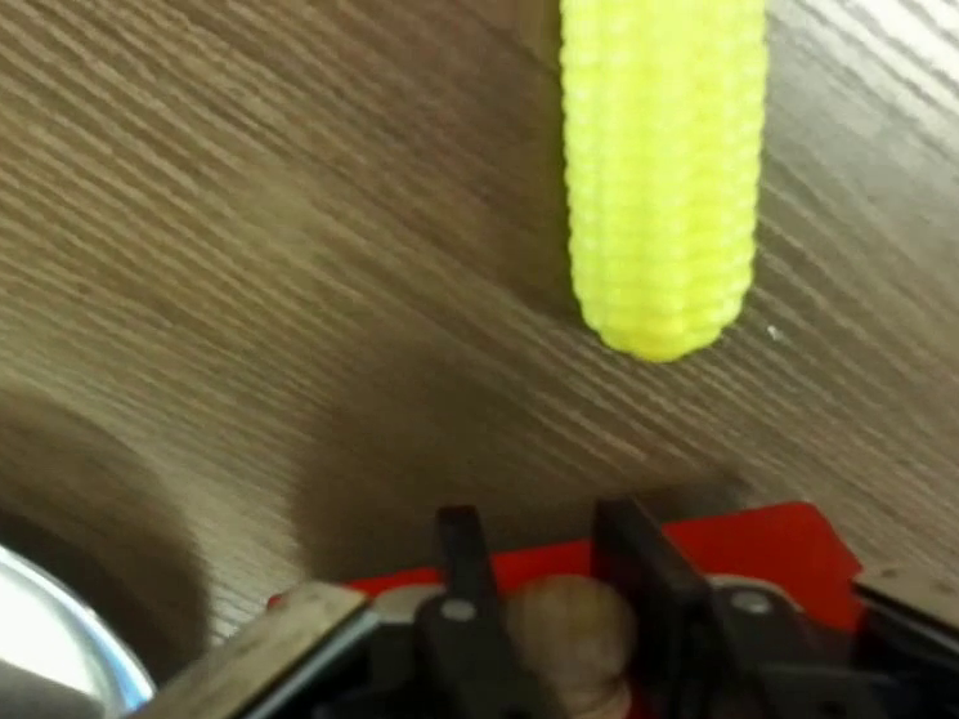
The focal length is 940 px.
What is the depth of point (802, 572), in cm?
17.1
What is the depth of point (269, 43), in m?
0.17
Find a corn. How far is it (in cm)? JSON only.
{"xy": [659, 56], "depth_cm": 13.8}
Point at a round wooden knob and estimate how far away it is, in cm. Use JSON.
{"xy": [568, 616], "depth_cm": 14.8}
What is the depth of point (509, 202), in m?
0.18
